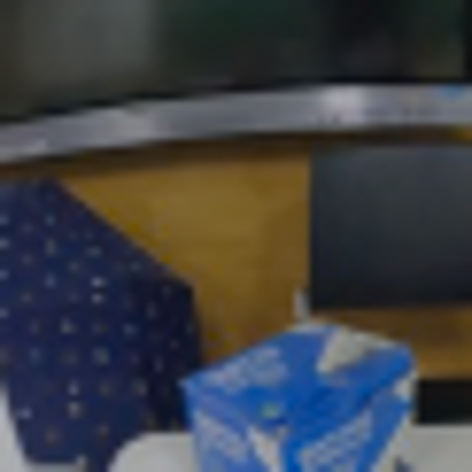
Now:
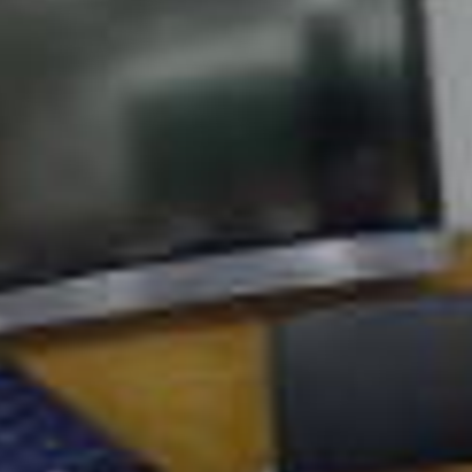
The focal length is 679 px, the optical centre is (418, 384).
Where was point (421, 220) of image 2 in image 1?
[465, 77]
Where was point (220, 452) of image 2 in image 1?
[246, 283]
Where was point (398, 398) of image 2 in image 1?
[430, 235]
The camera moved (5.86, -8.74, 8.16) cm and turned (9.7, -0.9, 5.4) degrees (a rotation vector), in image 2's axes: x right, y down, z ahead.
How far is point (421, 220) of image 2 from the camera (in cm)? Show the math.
Match in image 1: (465, 77)
Lens distortion: too large to triangulate
Estimated depth ≈ 120.6 cm
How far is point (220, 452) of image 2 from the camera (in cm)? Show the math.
Match in image 1: (246, 283)
Lens distortion: too large to triangulate
Estimated depth ≈ 143.3 cm
